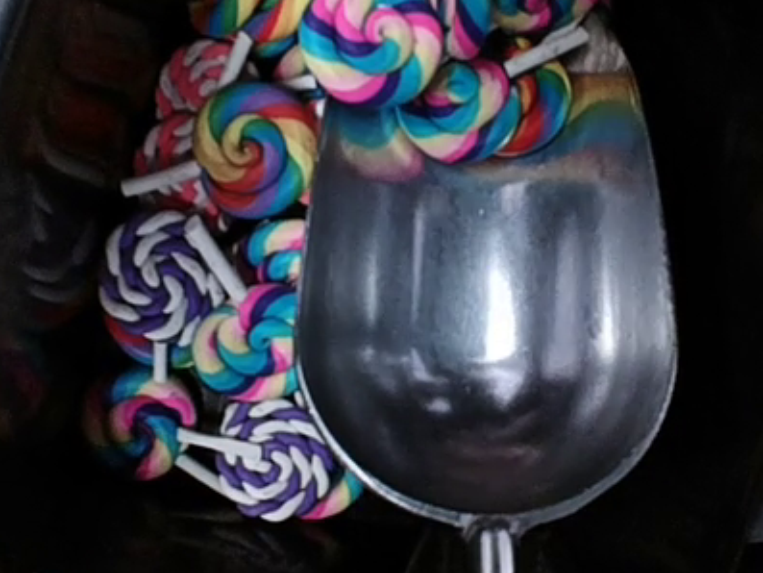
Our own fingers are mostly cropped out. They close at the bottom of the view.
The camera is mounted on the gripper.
Quick one: depth of the scoop? Answer in centimetres. Just the number.
10.0
In the wrist camera's image, what's the vertical gap between the scoop and the gripper's pointing direction? Answer in centimetres. Just the number. Use signs: + is down.
-2.8
How far laterally do the gripper fingers have to travel to be aligned with the scoop? Answer in centimetres. Just the number. Use signs: + is left.
0.1
